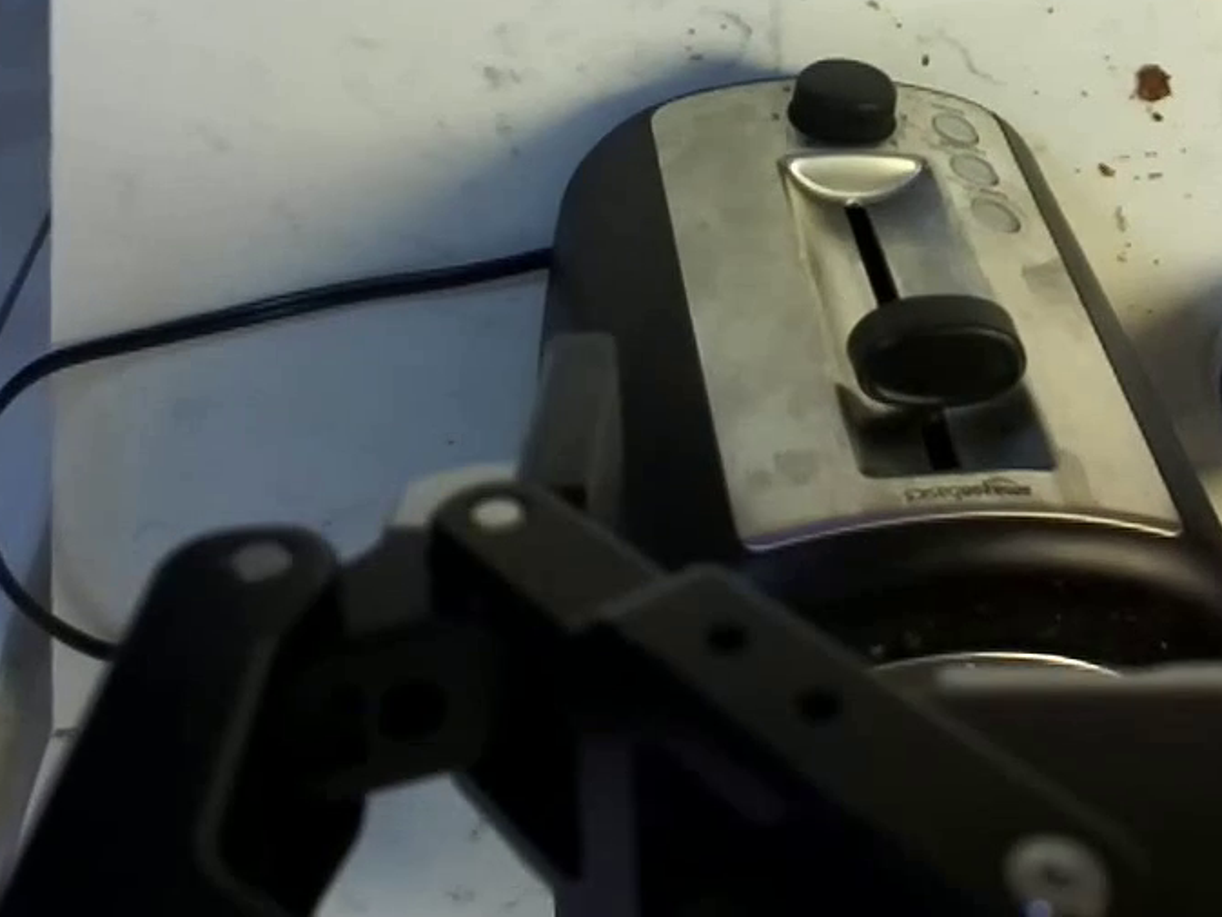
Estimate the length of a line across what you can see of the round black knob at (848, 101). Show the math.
Physical span ≈ 2.8 cm
Opposite edges: (790, 101), (896, 101)
Span in pixels = 896 - 790 = 106 px
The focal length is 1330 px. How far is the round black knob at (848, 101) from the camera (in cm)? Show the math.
Depth = focal length · physical span / span in pixels = 1330 · 2.8 / 106 = 35.1 cm
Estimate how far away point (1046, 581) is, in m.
0.26
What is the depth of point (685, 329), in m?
0.31
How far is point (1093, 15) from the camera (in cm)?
39.7
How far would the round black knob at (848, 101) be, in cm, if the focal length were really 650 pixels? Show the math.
Depth = focal length · physical span / span in pixels = 650 · 2.8 / 106 = 17.2 cm
